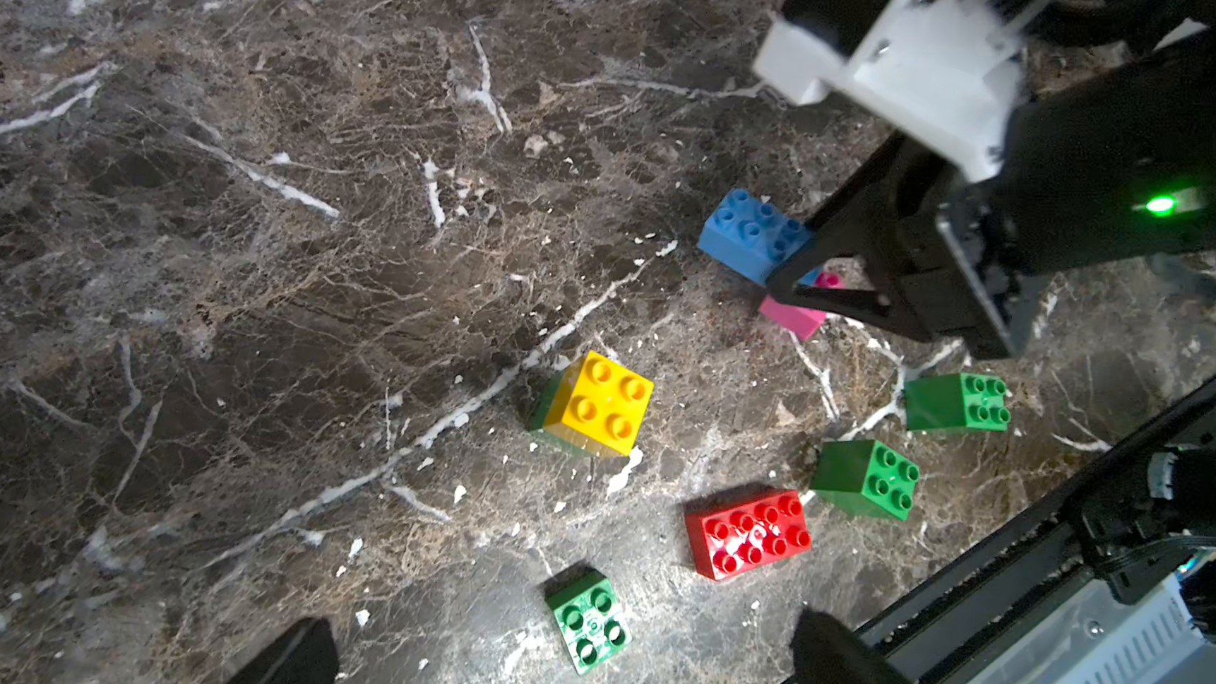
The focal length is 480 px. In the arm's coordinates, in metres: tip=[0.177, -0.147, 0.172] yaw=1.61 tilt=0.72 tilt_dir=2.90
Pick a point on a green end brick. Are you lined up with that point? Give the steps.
Green end brick: at (867, 476)
Spot straight below the gripper: (483, 539)
Offset right in the image ~ 0.207 m
Offset up in the image ~ 0.030 m
Image right, in the arm's axes = (cos(yaw), sin(yaw)) = (cos(1.61), sin(1.61)) = (-0.039, 0.999)
Image up, in the arm's axes = (-sin(yaw), cos(yaw)) = (-0.999, -0.039)
Move = offset right * image right + offset up * image up = 0.207 * (-0.039, 0.999) + 0.030 * (-0.999, -0.039) = (-0.038, 0.206) m
Target = tip + move = (0.177, -0.147) + (-0.038, 0.206) = (0.139, 0.059) m
Length of the move = sqrt((-0.038)**2 + 0.206**2) = 0.209 m
Lined up (within 0.02 m)? 0.209 >= 0.02, so no
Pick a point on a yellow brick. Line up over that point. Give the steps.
Yellow brick: at (603, 397)
Spot straight below the gripper: (483, 539)
Offset right in the image ~ 0.040 m
Offset up in the image ~ 0.059 m
Image right, in the arm's axes = (cos(yaw), sin(yaw)) = (cos(1.61), sin(1.61)) = (-0.039, 0.999)
Image up, in the arm's axes = (-sin(yaw), cos(yaw)) = (-0.999, -0.039)
Move = offset right * image right + offset up * image up = 0.040 * (-0.039, 0.999) + 0.059 * (-0.999, -0.039) = (-0.061, 0.038) m
Target = tip + move = (0.177, -0.147) + (-0.061, 0.038) = (0.116, -0.109) m
Length of the move = sqrt((-0.061)**2 + 0.038**2) = 0.072 m
Lined up already (within 0.02 m)? 0.072 >= 0.02, so no
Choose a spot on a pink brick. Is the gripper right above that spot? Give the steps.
Pink brick: at (806, 329)
Spot straight below the gripper: (483, 539)
Offset right in the image ~ 0.189 m
Offset up in the image ~ 0.112 m
Image right, in the arm's axes = (cos(yaw), sin(yaw)) = (cos(1.61), sin(1.61)) = (-0.039, 0.999)
Image up, in the arm's axes = (-sin(yaw), cos(yaw)) = (-0.999, -0.039)
Move = offset right * image right + offset up * image up = 0.189 * (-0.039, 0.999) + 0.112 * (-0.999, -0.039) = (-0.119, 0.184) m
Target = tip + move = (0.177, -0.147) + (-0.119, 0.184) = (0.058, 0.037) m
Length of the move = sqrt((-0.119)**2 + 0.184**2) = 0.219 m
Lined up (within 0.02 m)? 0.219 >= 0.02, so no
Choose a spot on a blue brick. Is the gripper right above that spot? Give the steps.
Blue brick: at (749, 238)
Spot straight below the gripper: (483, 539)
Offset right in the image ~ 0.123 m
Offset up in the image ~ 0.140 m
Image right, in the arm's axes = (cos(yaw), sin(yaw)) = (cos(1.61), sin(1.61)) = (-0.039, 0.999)
Image up, in the arm's axes = (-sin(yaw), cos(yaw)) = (-0.999, -0.039)
Move = offset right * image right + offset up * image up = 0.123 * (-0.039, 0.999) + 0.140 * (-0.999, -0.039) = (-0.145, 0.117) m
Target = tip + move = (0.177, -0.147) + (-0.145, 0.117) = (0.032, -0.030) m
Length of the move = sqrt((-0.145)**2 + 0.117**2) = 0.186 m
Lined up (within 0.02 m)? 0.186 >= 0.02, so no
